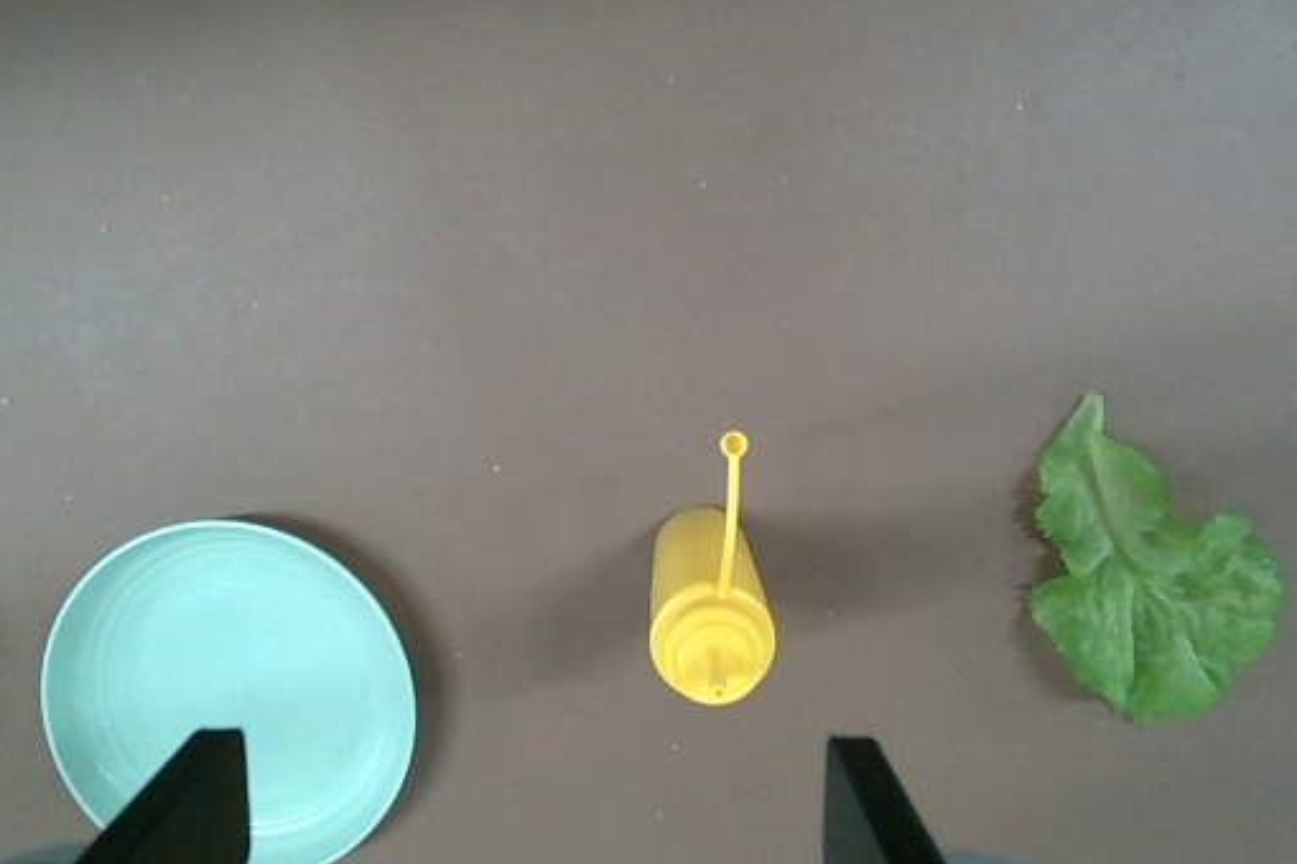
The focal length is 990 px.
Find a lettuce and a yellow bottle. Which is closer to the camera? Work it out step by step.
Lettuce: pixel (1147, 600), depth ~ 49.5 cm
Yellow bottle: pixel (709, 628), depth ~ 36.7 cm
Depths: 36.7 < 49.5
Closer: yellow bottle
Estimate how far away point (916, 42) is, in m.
0.48
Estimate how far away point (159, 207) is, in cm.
51.0
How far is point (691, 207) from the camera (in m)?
0.50
